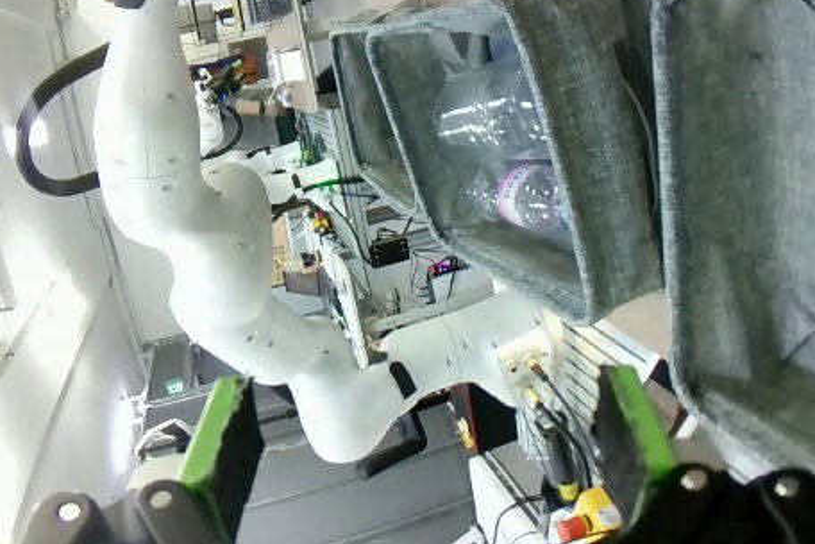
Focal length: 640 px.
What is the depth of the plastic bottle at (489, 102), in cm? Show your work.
True span ≈ 8.3 cm
Edge pixels: (487, 65), (492, 158)
Span in the image = √((492 − 487)² + (158 − 65)²) = 93 px
Distance = focal length × true span / span in the image = 640 × 8.3 / 93 = 57.1 cm
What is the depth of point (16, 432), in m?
2.680
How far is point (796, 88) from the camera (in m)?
0.274
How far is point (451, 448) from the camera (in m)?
4.527
